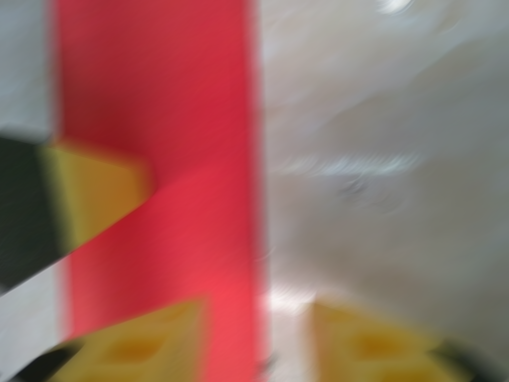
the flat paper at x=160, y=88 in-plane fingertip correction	Left 43 millimetres and up 54 millimetres
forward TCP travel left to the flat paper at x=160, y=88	79 millimetres
